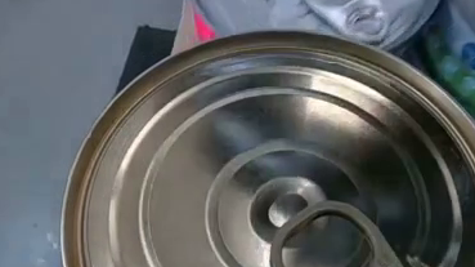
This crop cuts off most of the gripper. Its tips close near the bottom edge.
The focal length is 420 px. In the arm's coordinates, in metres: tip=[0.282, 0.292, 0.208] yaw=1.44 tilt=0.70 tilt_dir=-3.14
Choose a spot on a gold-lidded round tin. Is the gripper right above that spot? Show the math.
Gold-lidded round tin: at (277, 127)
Spot straight below the gripper: (277, 261)
Offset right in the image ~ 0.001 m
Offset up in the image ~ 0.023 m
Image right, in the arm's axes = (cos(yaw), sin(yaw)) = (cos(1.44), sin(1.44)) = (0.130, 0.991)
Image up, in the arm's axes = (-sin(yaw), cos(yaw)) = (-0.991, 0.130)
Move = offset right * image right + offset up * image up = 0.001 * (0.130, 0.991) + 0.023 * (-0.991, 0.130) = (-0.023, 0.004) m
New position = tip + move = (0.282, 0.292) + (-0.023, 0.004) = (0.259, 0.296) m
Distance to move = sqrt((-0.023)**2 + 0.004**2) = 0.023 m
Lined up (within 0.02 m)? 0.023 >= 0.02, so no
